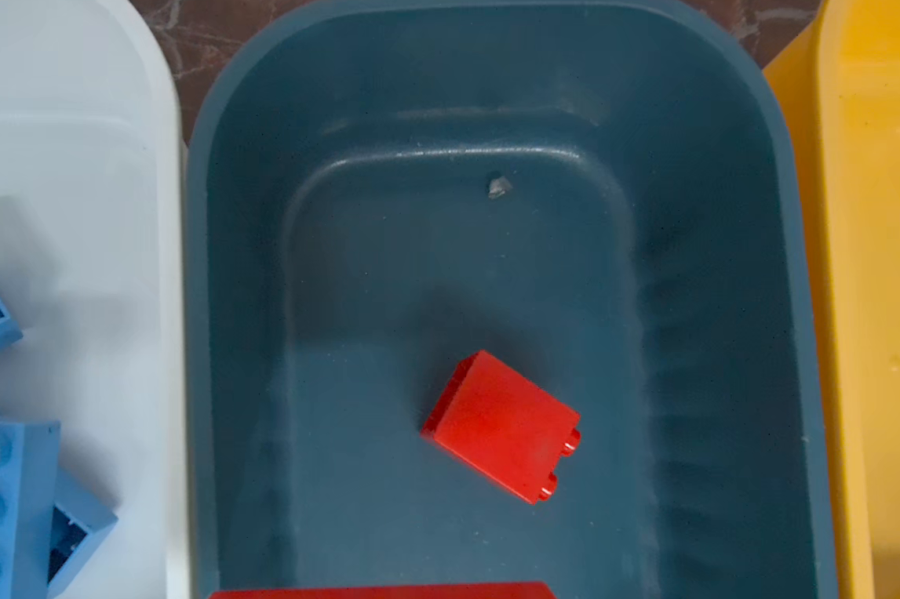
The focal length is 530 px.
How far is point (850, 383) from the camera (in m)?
0.141
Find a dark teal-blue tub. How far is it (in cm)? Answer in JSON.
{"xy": [502, 169], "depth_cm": 20.3}
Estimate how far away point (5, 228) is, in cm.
19.5
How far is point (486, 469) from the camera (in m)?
0.166
